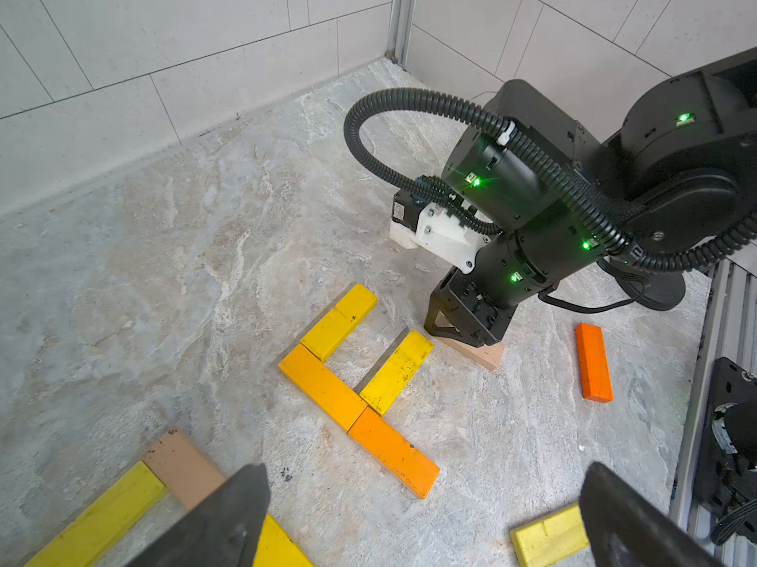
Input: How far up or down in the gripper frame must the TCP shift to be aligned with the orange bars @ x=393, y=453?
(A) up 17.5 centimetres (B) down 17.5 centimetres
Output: (B) down 17.5 centimetres
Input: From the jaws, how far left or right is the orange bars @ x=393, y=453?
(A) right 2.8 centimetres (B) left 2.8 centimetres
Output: (B) left 2.8 centimetres
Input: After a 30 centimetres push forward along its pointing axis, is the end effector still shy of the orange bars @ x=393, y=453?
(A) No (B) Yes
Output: (A) No
